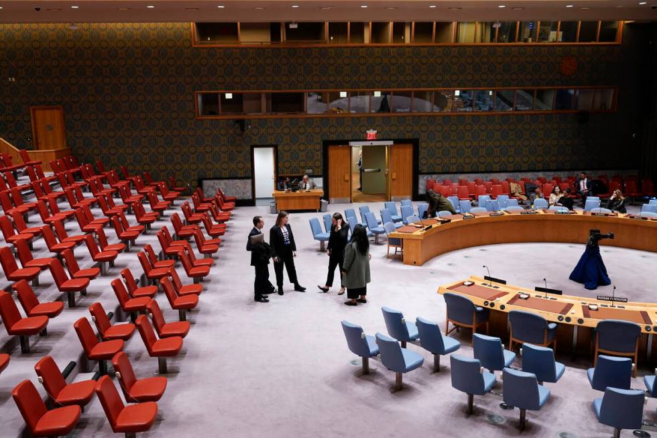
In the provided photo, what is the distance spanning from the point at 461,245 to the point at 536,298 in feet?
18.5

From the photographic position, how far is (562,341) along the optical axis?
797 centimetres

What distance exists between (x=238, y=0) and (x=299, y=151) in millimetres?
6490

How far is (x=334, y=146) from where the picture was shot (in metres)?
19.7

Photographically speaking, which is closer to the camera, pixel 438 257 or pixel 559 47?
pixel 438 257

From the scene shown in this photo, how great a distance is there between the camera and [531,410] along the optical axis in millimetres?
6484

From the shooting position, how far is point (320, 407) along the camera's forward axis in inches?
260

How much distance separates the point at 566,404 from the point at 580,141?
1578 centimetres

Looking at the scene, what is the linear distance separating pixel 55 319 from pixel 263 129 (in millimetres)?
11988

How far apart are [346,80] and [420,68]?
8.19 ft

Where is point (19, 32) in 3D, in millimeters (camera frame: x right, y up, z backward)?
(-9481, 5723, -17922)

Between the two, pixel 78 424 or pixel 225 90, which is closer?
pixel 78 424

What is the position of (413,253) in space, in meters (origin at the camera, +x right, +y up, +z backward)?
(1.80, -0.72, -12.26)

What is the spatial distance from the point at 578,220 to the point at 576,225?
128 millimetres

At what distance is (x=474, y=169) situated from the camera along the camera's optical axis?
20250 mm

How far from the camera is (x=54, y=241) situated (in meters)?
10.5

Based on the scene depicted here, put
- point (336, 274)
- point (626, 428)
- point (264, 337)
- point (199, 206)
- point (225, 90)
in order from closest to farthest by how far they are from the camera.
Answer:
point (626, 428)
point (264, 337)
point (336, 274)
point (199, 206)
point (225, 90)

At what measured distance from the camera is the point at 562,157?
20.4m

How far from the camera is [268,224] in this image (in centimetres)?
1658

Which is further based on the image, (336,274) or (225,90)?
(225,90)

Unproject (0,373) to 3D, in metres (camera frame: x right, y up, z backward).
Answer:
(-3.74, -1.76, -6.65)

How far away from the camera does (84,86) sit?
18531 mm

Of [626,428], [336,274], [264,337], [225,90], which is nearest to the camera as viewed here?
[626,428]
